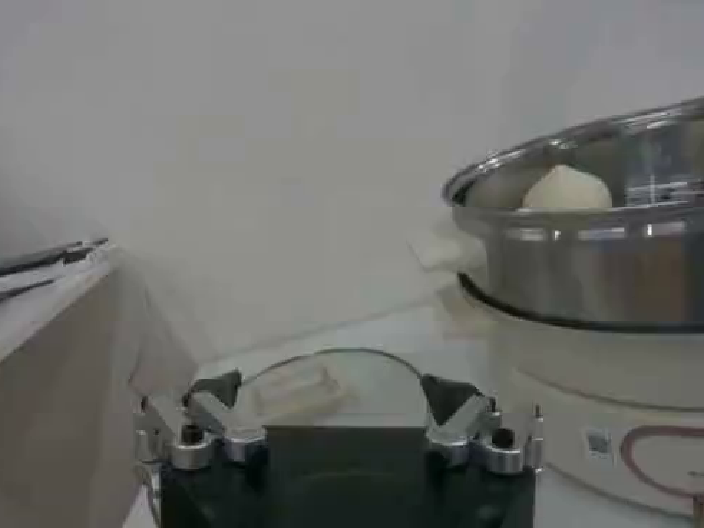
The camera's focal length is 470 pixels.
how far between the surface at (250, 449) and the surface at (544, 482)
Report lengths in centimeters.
33.3

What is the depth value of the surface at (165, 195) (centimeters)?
65.5

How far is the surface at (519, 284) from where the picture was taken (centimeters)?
31.4

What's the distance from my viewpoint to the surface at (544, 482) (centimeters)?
37.9

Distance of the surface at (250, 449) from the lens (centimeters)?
12.3

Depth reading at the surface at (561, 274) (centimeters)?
28.5

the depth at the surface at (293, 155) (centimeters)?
64.5

